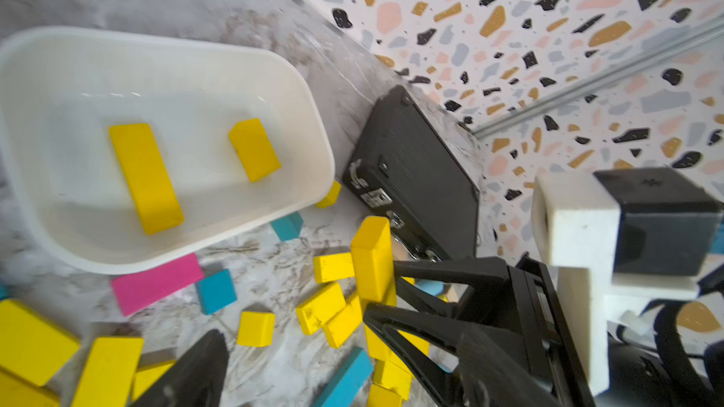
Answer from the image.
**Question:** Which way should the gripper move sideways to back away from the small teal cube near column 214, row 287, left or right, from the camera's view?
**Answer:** right

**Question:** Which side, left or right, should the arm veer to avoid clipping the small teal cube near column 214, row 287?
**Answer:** right

